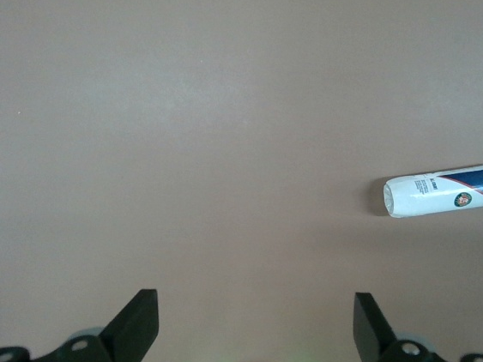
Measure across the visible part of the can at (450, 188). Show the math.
Actual size: about 6.8 cm
Edges: (448, 171), (453, 209)
Size in pixels = sqrt((453 - 448)^2 + (209 - 171)^2) = 38 px
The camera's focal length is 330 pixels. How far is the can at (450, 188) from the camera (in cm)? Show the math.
Depth = focal length * actual size / size in pixels = 330 * 6.8 / 38 = 59.1 cm
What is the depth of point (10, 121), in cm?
64.0
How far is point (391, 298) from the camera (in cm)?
68.1
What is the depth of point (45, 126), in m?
0.640
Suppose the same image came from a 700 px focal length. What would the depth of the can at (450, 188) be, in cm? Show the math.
Depth = focal length * actual size / size in pixels = 700 * 6.8 / 38 = 125.3 cm
